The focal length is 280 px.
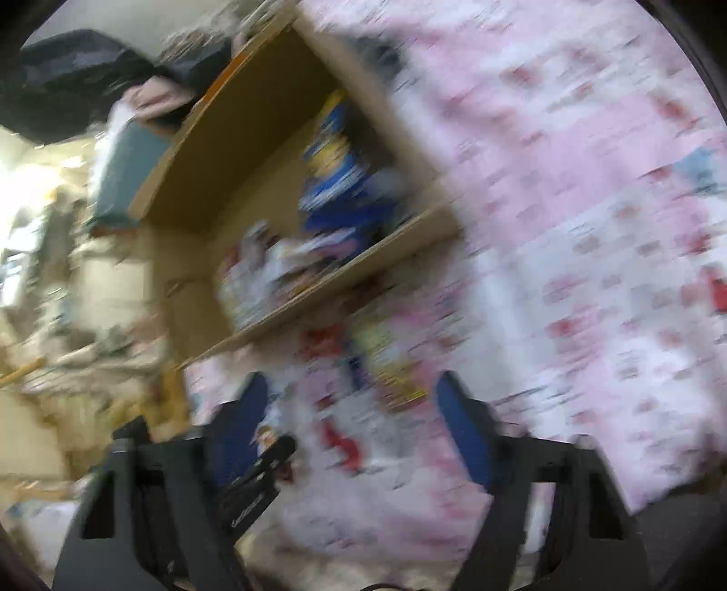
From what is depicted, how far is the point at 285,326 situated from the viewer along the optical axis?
0.277 m

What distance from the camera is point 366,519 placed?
0.622ft

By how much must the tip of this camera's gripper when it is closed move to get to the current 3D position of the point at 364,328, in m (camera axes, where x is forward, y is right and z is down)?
(0.092, 0.009, -0.016)

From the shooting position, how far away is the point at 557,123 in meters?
0.124

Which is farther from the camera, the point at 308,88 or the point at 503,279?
the point at 308,88

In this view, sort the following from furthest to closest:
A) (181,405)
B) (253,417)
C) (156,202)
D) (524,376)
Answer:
1. (181,405)
2. (156,202)
3. (524,376)
4. (253,417)

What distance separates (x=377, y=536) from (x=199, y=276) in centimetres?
33.8

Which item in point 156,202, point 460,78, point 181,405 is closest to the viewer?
point 460,78

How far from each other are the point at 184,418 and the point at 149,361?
0.392m

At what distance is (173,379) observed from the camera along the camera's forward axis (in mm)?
1373

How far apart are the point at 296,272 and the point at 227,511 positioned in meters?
0.192

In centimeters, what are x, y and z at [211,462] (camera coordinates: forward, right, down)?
(6.3, -4.0, 4.6)

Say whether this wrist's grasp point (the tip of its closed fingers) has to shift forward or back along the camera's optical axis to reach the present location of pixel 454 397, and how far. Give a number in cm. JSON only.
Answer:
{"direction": "back", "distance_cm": 3.6}

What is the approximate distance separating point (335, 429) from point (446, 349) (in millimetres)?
123

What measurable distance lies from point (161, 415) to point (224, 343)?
170.1cm

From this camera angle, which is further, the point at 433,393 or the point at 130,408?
the point at 130,408

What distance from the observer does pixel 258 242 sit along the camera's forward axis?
0.271 m

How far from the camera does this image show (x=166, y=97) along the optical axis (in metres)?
0.599

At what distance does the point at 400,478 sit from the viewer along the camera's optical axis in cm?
18.3

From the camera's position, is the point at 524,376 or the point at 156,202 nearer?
the point at 524,376

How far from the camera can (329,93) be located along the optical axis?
0.682 feet

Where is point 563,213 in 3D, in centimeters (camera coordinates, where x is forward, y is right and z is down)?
(12.9, 12.9, -5.5)

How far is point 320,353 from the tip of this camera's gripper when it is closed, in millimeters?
121

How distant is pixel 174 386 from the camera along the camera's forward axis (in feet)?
4.457

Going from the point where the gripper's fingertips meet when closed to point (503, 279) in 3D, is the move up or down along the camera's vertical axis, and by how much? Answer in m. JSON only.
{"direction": "up", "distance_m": 0.051}

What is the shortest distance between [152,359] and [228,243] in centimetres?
152.7

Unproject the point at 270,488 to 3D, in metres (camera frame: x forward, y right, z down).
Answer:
(0.154, -0.056, 0.127)
